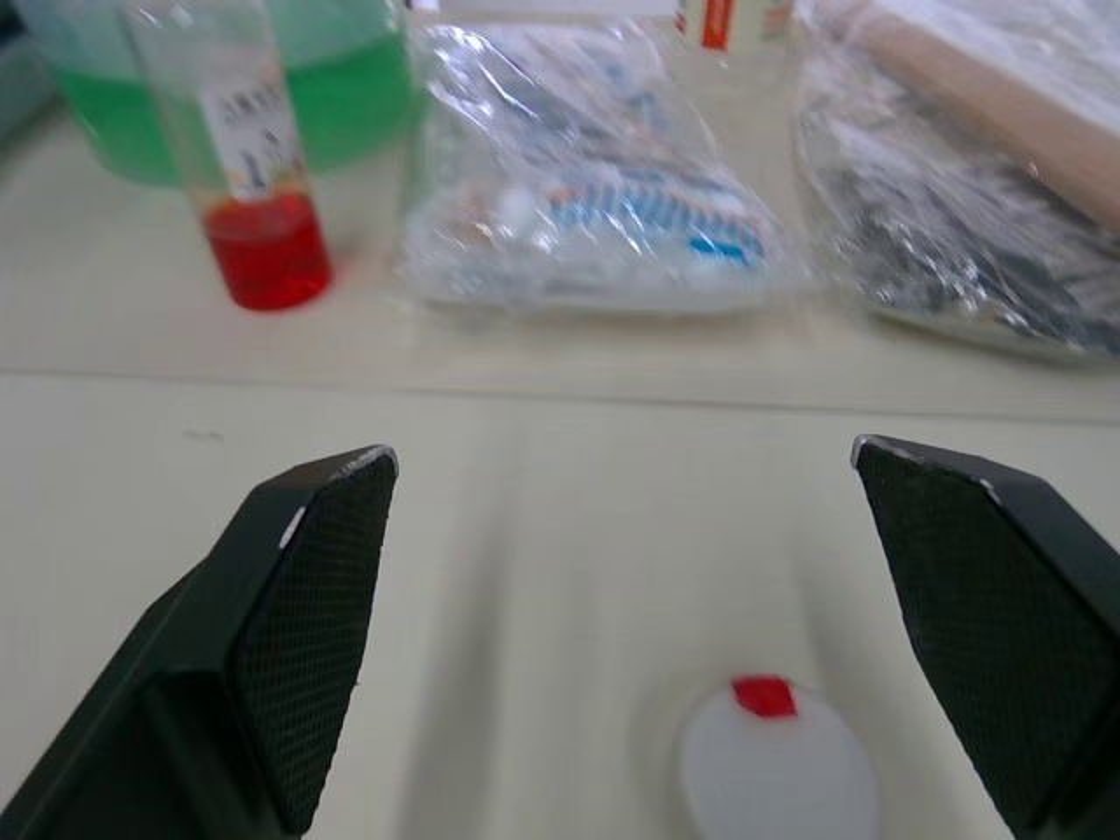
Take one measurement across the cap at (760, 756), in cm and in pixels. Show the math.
Real size ~ 3.5 cm
Endpoints: (674, 756), (868, 756)
Apparent size = 868 - 674 = 194 px
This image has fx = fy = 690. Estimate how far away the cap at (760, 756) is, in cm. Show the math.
Depth = focal length * real size / apparent size = 690 * 3.5 / 194 = 12.4 cm
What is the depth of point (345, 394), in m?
0.20
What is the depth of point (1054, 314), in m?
0.20
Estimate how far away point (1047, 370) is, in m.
0.21
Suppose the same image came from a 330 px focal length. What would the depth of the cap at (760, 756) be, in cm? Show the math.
Depth = focal length * real size / apparent size = 330 * 3.5 / 194 = 6.0 cm
